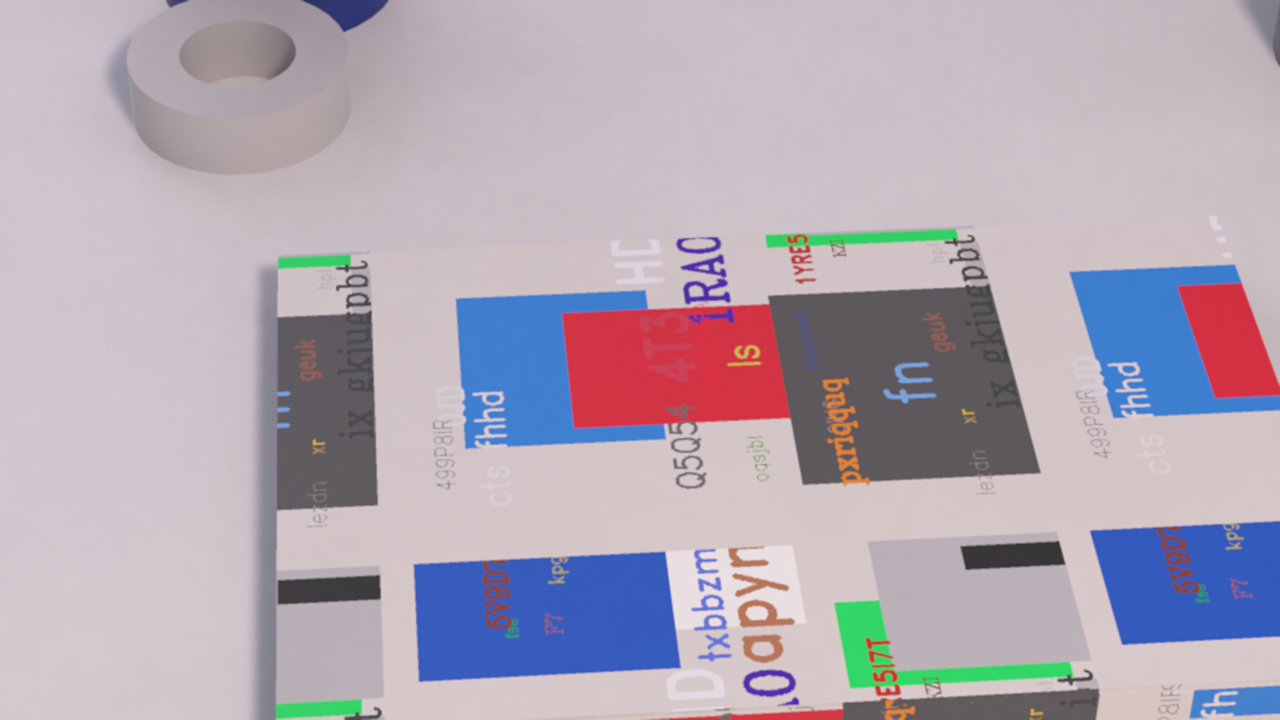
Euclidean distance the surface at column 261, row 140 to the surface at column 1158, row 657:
11.5 in
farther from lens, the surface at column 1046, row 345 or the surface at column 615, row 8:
the surface at column 615, row 8
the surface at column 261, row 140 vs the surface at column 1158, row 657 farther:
the surface at column 261, row 140
